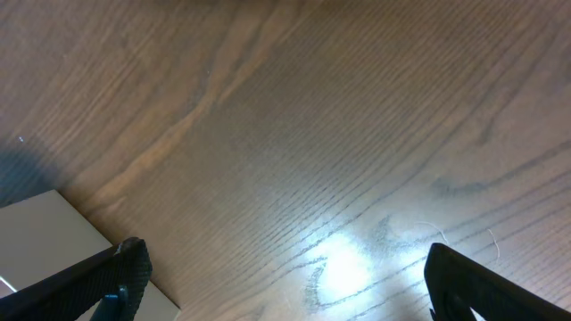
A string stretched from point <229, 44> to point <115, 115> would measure 132 millimeters.
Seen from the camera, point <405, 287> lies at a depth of 283 millimeters.
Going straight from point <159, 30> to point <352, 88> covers 179 millimeters.
